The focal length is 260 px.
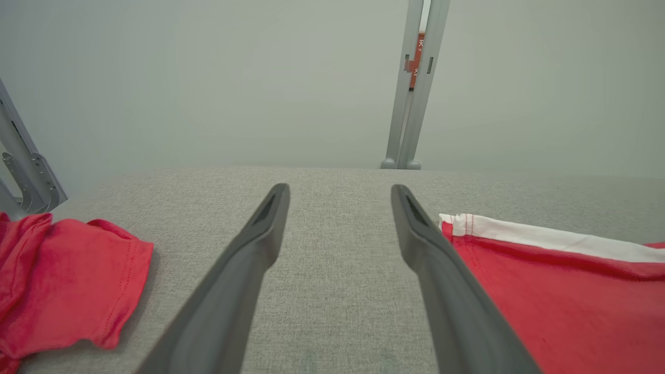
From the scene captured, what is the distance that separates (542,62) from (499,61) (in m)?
0.10

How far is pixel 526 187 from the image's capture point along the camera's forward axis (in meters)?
0.35

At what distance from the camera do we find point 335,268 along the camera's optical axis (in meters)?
0.22

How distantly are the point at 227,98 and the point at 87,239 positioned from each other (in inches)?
18.83

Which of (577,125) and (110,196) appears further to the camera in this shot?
(577,125)

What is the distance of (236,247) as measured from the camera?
73mm

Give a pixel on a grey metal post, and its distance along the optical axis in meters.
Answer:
(421, 85), 0.588 meters

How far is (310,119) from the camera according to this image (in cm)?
63.6

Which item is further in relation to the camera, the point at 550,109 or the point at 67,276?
the point at 550,109

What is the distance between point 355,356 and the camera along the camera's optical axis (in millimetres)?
160

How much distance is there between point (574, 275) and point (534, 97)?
551 millimetres

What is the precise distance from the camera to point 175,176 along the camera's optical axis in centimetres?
35.3

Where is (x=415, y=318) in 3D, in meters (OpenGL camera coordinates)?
(0.062, -0.101, -0.180)

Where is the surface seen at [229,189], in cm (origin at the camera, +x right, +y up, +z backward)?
(-12.7, -1.4, -31.8)

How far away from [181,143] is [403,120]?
58.4 cm

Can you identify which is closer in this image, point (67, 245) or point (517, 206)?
point (67, 245)

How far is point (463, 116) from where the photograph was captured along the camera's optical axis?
0.62m

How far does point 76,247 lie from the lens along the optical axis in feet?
0.64
